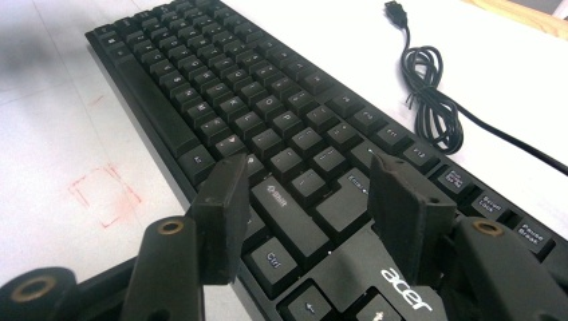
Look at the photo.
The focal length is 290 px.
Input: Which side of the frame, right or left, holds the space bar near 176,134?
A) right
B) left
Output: B
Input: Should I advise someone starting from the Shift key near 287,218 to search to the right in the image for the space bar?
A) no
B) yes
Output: A
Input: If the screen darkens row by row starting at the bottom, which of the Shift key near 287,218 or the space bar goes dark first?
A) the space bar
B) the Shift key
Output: B
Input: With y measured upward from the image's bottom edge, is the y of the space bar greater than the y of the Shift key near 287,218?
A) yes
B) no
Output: A
